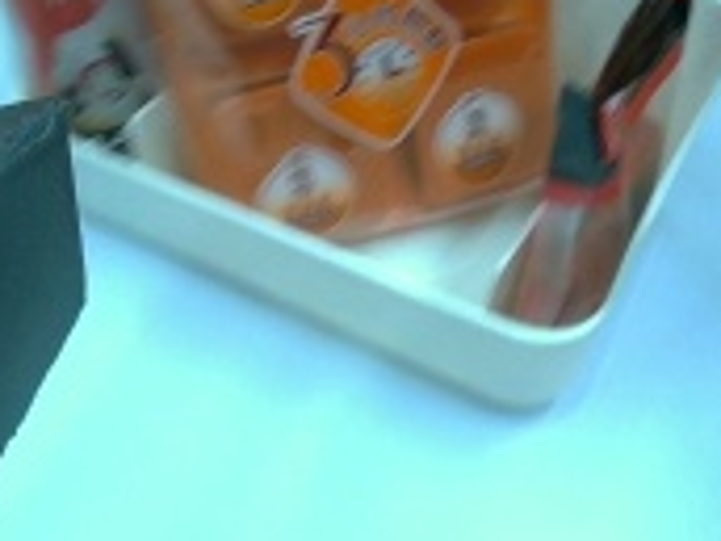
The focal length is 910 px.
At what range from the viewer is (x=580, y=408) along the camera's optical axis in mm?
306

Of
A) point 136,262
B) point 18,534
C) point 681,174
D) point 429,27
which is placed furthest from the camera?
point 681,174

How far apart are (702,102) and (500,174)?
76 millimetres

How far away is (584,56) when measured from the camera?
0.341 m

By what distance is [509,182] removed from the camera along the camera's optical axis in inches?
13.50

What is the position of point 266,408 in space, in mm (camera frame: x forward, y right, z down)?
(305, -31, 45)

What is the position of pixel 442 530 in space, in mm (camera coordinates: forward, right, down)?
(278, 24, 77)

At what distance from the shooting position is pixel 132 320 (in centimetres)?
32.7

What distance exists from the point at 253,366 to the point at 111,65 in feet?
0.385

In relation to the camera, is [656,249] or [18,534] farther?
[656,249]

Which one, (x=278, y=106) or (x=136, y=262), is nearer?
(x=278, y=106)

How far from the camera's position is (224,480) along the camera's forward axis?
288 mm

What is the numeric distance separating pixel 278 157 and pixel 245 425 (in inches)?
3.48

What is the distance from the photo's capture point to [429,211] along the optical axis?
0.337 m

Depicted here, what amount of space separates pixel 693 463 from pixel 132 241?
0.702 feet

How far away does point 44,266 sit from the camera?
0.090 metres

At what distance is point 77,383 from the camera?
0.309 metres

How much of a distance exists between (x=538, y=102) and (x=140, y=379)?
173 mm

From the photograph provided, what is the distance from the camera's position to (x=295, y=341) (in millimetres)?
322

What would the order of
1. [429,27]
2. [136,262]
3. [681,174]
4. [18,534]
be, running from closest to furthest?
[18,534] < [429,27] < [136,262] < [681,174]

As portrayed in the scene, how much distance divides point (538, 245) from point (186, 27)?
0.125m

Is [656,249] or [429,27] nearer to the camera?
[429,27]

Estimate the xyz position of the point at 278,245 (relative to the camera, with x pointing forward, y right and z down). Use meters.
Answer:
(0.289, -0.026, -0.008)
